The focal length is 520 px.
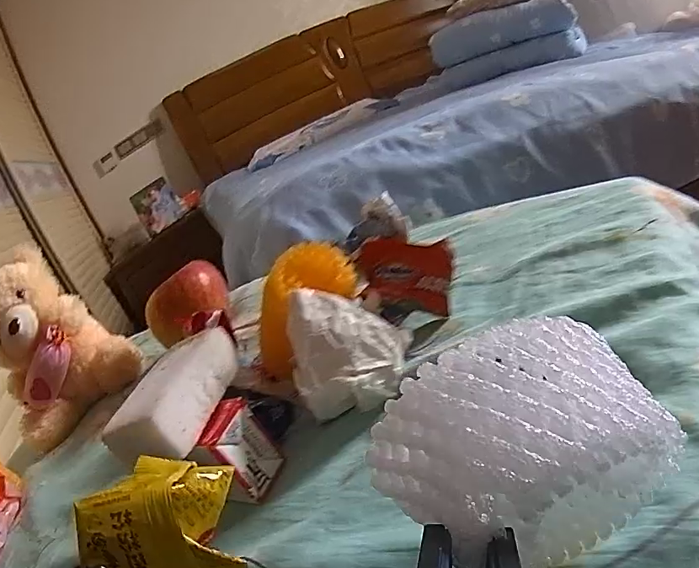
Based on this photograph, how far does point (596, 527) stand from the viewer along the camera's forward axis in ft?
0.352

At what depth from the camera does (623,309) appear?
0.235 metres

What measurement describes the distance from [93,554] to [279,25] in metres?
2.814

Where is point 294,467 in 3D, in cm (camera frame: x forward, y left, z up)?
(25.7, 3.1, -9.3)

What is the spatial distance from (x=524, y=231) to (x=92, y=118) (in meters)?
2.613

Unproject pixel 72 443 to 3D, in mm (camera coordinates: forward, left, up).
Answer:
(496, 314, -150)

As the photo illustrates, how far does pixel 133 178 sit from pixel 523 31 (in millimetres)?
1893

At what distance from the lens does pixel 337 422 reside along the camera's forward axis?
0.892 ft

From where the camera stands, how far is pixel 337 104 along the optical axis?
8.517 ft

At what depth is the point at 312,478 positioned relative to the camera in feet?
0.791

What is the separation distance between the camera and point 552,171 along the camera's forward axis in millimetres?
684

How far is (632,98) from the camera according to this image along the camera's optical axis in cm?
71.7

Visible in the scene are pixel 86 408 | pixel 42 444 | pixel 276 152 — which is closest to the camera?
pixel 42 444

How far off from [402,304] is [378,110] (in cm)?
203.4

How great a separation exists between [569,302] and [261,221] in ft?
1.670

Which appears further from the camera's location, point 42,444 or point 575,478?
point 42,444

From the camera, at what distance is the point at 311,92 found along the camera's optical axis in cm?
256.2

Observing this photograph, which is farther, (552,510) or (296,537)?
(296,537)

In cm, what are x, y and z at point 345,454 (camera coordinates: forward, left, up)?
(24.6, 0.3, -8.3)

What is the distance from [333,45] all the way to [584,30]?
1.238 m

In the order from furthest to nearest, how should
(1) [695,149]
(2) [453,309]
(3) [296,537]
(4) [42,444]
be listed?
(1) [695,149] → (4) [42,444] → (2) [453,309] → (3) [296,537]

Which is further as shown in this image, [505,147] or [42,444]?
[505,147]

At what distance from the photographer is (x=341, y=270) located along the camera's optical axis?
0.304 meters
